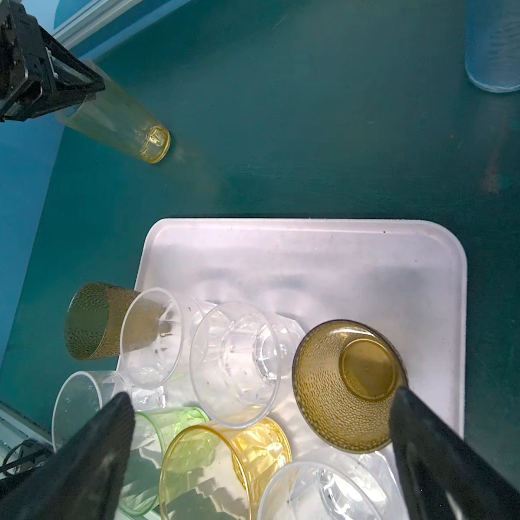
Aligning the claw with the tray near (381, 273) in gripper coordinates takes 11.7 centimetres to the right and 5.8 centimetres down.
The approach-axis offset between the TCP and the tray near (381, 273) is 16.1 centimetres.
